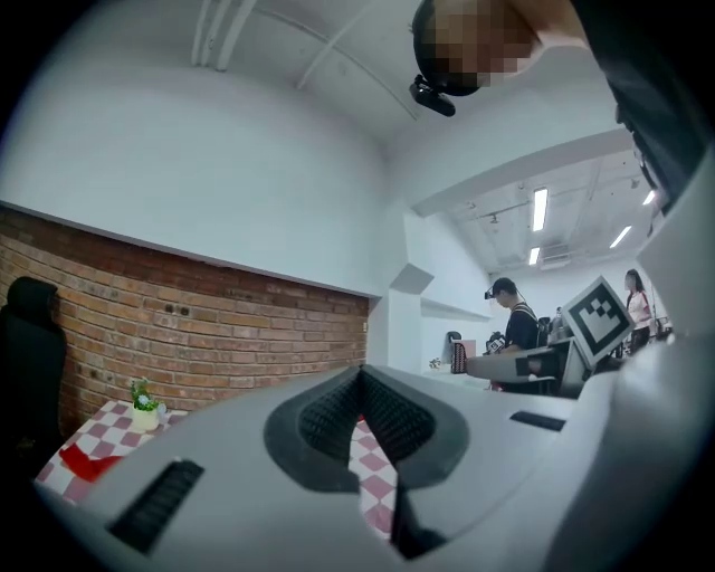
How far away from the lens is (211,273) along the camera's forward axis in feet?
2.035

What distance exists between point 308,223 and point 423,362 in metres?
1.521

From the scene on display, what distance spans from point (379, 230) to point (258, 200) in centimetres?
85.1

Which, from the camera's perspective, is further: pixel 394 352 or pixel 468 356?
pixel 468 356

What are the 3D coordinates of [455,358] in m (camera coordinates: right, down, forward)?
(0.928, 0.699, 1.407)

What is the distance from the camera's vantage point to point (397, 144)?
1436 millimetres

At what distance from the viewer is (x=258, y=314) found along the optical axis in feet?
2.439

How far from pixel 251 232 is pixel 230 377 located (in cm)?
65.9

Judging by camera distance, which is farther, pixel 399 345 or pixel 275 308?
pixel 399 345

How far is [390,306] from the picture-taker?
43.19 inches

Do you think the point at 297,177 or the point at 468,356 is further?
the point at 468,356

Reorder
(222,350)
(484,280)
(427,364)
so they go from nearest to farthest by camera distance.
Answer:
(222,350) → (427,364) → (484,280)

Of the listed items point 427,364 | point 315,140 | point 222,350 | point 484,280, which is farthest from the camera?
point 484,280

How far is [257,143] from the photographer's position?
678mm

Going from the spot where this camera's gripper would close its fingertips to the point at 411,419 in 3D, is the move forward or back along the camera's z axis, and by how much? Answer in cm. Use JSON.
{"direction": "back", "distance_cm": 4.8}

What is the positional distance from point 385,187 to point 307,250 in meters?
1.090

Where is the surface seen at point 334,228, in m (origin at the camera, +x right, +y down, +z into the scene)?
(-0.139, -0.337, 0.961)

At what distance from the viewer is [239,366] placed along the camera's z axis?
2.089 feet

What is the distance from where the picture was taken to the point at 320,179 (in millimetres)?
938

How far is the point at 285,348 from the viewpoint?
800 millimetres

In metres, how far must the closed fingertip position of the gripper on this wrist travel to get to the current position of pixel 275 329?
0.816

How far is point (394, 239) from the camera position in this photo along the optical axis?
3.744ft

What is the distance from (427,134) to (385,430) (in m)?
1.898

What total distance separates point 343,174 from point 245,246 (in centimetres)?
86.6

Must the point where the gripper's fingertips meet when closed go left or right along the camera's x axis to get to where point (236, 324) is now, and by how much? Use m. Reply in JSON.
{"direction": "left", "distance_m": 0.569}

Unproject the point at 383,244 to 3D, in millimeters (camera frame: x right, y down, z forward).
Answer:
(188, -304, 1211)

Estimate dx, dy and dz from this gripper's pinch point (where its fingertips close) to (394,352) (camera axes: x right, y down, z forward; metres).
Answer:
(0.235, 0.392, 0.945)
